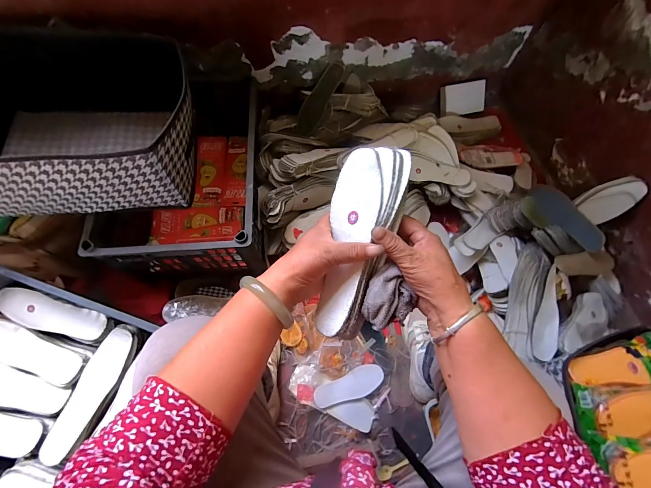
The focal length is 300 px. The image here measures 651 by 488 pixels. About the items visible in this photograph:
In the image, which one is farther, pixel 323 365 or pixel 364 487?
pixel 323 365

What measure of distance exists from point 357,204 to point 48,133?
774 mm

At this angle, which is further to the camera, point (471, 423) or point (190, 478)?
point (471, 423)

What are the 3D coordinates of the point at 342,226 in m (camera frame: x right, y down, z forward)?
(0.021, -0.021, 0.355)

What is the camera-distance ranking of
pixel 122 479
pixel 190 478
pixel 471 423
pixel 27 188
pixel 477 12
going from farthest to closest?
pixel 477 12
pixel 27 188
pixel 471 423
pixel 190 478
pixel 122 479

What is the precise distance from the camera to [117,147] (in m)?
0.690

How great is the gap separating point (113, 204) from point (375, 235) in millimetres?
542

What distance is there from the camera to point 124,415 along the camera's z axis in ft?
0.849

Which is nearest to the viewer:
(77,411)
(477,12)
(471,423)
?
(471,423)

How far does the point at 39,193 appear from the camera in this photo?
52.5 centimetres

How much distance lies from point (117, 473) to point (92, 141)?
723mm

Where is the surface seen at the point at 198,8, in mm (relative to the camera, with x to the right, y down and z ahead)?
(-284, -525, 669)

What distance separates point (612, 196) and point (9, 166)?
1291 millimetres

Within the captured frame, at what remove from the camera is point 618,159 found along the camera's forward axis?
82.3 cm

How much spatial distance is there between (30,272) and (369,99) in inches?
38.68

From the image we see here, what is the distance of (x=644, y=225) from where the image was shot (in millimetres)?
793

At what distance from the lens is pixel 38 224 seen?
623mm

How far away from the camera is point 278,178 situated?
759 millimetres

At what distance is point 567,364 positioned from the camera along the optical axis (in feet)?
1.668

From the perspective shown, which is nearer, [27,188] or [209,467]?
[209,467]

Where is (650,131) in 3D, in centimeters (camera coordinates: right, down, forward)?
(80.5, -28.0, 74.4)

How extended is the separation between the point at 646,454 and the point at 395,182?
0.542 meters

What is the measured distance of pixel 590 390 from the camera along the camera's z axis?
48.4 cm
